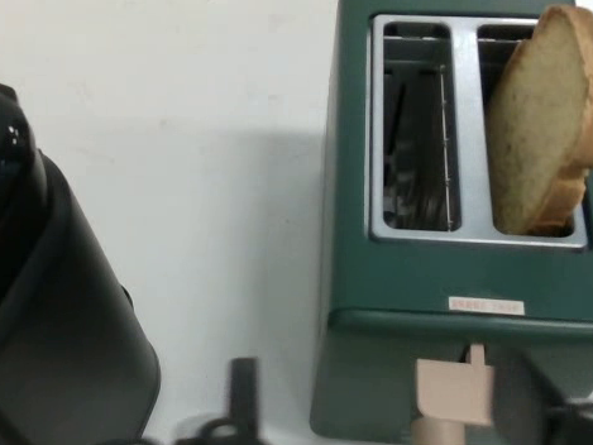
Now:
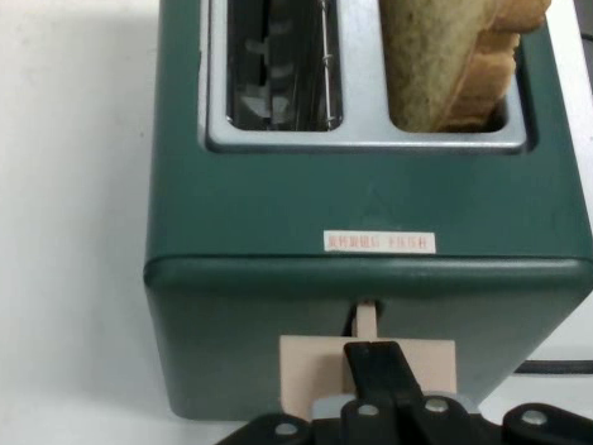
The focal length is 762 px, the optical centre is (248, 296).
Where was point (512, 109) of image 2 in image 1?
[578, 222]
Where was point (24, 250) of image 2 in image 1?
[200, 305]
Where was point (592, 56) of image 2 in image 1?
out of view
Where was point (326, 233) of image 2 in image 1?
[450, 298]
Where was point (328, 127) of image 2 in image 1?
[448, 227]
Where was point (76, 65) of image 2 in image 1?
[239, 167]
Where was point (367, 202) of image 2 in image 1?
[477, 279]
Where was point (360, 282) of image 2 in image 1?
[473, 332]
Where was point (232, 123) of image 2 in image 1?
[385, 222]
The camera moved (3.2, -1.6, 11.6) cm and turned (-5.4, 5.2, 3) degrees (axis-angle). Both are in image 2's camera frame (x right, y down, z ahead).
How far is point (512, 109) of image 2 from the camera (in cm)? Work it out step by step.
In image 1: (578, 222)
Lens distortion: small
Corrected for the turn = (578, 222) rotated by (5.4, -5.2, -3) degrees = (497, 137)
Parallax in y = 137 − 109 = 28 px
Pixels from centre = 137 − 296 = -159 px
Depth = (focal length × move down − pixels from centre × move ahead) ÷ parallax = (762 × (-1.6) − (-159) × 11.6) ÷ 28 = (-1219.2 − (-1844.4)) ÷ 28 = 625.2 ÷ 28 = 22.3 cm
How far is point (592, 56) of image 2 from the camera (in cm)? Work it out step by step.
In image 1: out of view, so can't triangulate
Depth ≈ 113.2 cm
